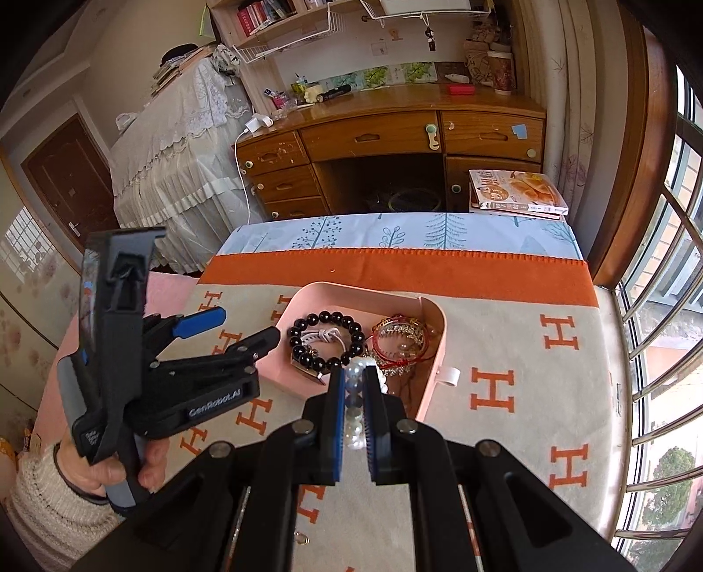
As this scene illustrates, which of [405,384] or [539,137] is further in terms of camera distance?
[539,137]

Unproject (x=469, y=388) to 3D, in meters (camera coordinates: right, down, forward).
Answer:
(0.115, 0.084, 0.238)

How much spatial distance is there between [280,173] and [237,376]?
1065 millimetres

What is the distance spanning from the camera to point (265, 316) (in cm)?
37.0

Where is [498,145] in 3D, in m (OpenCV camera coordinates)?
(0.451, -0.487, 0.635)

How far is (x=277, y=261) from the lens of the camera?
43.4cm

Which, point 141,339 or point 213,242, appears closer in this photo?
point 141,339

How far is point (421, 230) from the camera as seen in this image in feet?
1.277

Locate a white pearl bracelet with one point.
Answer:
[356, 418]

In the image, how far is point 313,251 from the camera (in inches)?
16.55

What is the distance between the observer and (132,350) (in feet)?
0.313

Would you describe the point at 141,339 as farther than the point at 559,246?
No

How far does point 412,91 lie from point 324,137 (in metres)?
0.399

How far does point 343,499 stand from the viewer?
0.206m

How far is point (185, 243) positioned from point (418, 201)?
1364 millimetres

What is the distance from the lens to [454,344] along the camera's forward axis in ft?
0.884

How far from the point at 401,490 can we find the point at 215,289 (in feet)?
1.410

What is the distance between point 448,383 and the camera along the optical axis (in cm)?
22.3
